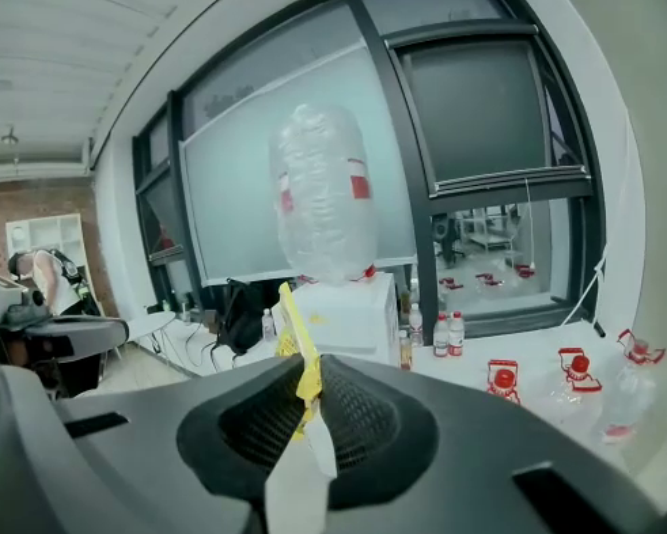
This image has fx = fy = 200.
When you look at this photo, can you tell me which of the two, the spot at pixel [266, 265] or the spot at pixel [300, 178], is positioned farther away from the camera that took it?
the spot at pixel [266, 265]
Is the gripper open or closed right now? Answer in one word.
Closed
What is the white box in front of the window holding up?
A big, clear, crinkly plastic object with red patches is on top of the white box.
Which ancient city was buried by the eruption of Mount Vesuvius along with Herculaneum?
Pompeii
Let me know whether the point near [300, 340] is farther from the camera than 28 cm. Answer yes or no.
no
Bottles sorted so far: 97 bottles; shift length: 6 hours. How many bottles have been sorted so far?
So far, 97 bottles have been sorted.
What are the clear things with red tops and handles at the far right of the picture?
They are large clear plastic bottles.
What's the range from the camera to the spot at pixel [127, 205], in centimeters? No need to be exact.
161 cm
